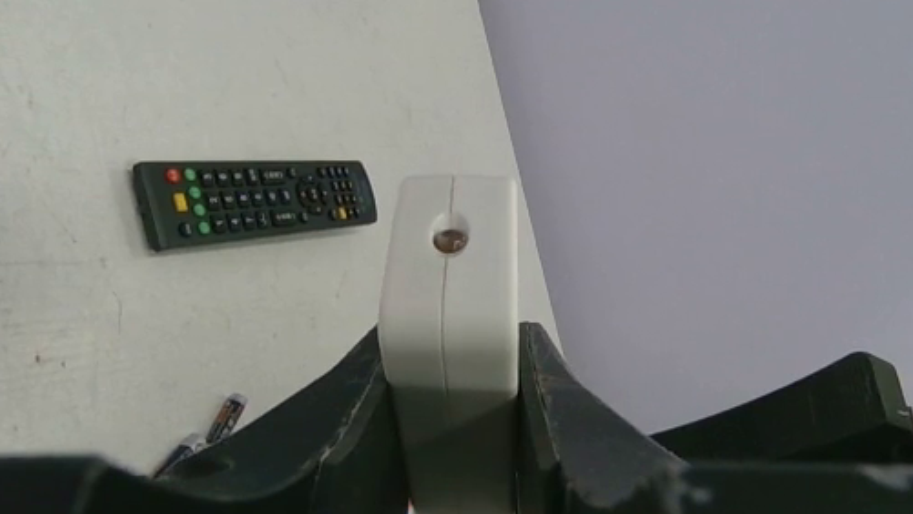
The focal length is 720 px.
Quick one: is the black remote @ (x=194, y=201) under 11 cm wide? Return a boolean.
true
